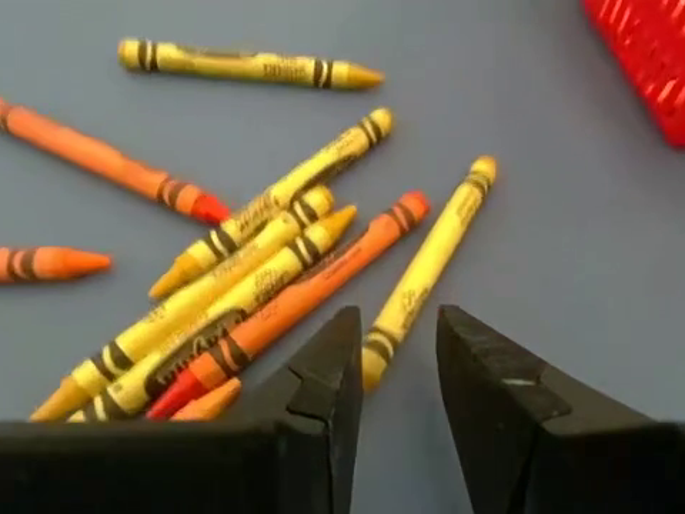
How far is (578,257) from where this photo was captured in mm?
138

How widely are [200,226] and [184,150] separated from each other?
0.031 metres

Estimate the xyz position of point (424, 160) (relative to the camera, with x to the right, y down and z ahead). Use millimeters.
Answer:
(28, -32, 155)

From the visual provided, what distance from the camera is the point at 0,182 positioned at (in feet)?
0.466

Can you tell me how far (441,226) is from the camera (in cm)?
13.5

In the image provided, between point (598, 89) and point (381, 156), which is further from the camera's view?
point (598, 89)

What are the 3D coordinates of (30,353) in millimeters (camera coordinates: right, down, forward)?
(-78, 24, 117)

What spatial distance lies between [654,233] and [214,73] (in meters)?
0.158

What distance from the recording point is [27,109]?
0.516 feet

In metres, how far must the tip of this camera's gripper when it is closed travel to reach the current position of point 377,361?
0.011

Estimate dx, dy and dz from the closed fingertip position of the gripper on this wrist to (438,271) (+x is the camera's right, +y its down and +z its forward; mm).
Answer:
(13, -14, 21)

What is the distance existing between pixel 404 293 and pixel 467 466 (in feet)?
0.161

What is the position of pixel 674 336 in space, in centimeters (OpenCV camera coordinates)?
(9.4, 2.3, 12.7)

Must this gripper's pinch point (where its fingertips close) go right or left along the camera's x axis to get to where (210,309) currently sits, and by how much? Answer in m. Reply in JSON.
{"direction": "left", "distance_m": 0.048}

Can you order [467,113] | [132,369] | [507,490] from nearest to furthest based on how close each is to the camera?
[507,490] < [132,369] < [467,113]

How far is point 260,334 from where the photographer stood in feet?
0.382

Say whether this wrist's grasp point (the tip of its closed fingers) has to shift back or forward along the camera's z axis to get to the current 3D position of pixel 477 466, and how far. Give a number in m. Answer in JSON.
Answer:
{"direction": "back", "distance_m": 0.029}

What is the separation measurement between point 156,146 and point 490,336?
12.2cm

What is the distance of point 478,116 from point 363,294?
0.085 metres

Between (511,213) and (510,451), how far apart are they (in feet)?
0.309

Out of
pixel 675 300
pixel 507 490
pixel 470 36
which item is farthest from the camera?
pixel 470 36

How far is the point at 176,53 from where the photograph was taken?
16.3cm

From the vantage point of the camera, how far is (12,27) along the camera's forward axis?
17.8 centimetres

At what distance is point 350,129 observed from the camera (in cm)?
16.0

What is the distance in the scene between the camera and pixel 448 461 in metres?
0.108

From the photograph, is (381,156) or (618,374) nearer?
(618,374)
